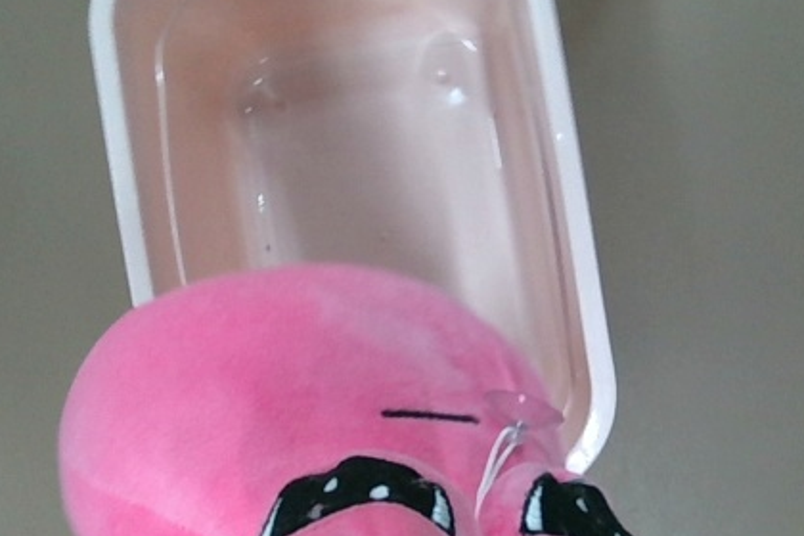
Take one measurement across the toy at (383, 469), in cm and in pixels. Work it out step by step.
Real span ≈ 14.5 cm
Endpoints: (62, 475), (562, 466)
Span in the image = √((562 − 62)² + (475 − 466)²) = 500 px
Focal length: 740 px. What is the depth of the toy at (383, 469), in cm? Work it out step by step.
Depth = focal length × real span ÷ span in the image = 740 × 14.5 ÷ 500 = 21.5 cm
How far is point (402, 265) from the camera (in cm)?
51.1
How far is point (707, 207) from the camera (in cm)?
50.4
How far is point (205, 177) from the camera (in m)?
0.461
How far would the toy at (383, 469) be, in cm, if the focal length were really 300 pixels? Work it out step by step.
Depth = focal length × real span ÷ span in the image = 300 × 14.5 ÷ 500 = 8.7 cm
